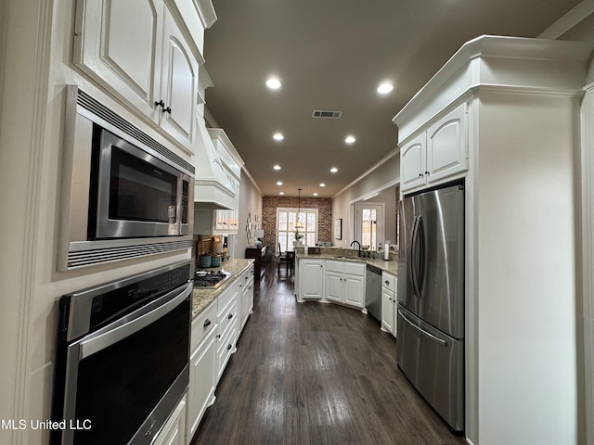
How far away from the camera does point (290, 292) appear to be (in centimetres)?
565

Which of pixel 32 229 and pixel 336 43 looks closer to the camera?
pixel 32 229

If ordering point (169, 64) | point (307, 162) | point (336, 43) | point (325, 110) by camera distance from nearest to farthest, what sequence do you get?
point (169, 64) < point (336, 43) < point (325, 110) < point (307, 162)

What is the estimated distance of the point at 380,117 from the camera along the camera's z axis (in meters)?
3.34

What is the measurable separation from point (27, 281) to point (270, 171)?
6.28 metres

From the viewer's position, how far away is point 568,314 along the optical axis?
5.29ft

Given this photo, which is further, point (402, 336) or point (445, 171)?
point (402, 336)

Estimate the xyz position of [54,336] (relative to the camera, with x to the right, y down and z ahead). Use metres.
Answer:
(-0.55, 0.26, 0.57)

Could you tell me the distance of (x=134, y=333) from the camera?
80cm

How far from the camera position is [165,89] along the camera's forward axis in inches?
40.1

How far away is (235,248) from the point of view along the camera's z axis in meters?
5.38

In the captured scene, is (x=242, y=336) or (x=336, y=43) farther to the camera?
(x=242, y=336)

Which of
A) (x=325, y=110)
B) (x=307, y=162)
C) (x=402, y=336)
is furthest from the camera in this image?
(x=307, y=162)

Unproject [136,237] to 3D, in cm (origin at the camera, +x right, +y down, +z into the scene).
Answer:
(-52, 5, 82)

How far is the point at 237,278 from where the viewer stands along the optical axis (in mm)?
2691

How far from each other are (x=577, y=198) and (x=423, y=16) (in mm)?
1584

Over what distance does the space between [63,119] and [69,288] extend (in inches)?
15.5

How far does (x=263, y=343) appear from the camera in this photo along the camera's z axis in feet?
9.93

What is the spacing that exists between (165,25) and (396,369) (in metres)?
3.11

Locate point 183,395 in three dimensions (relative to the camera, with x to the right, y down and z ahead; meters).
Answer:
(-0.58, 0.88, 1.28)

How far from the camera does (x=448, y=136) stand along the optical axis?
186 cm

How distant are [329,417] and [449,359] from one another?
3.18 feet

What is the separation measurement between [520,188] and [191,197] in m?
2.02
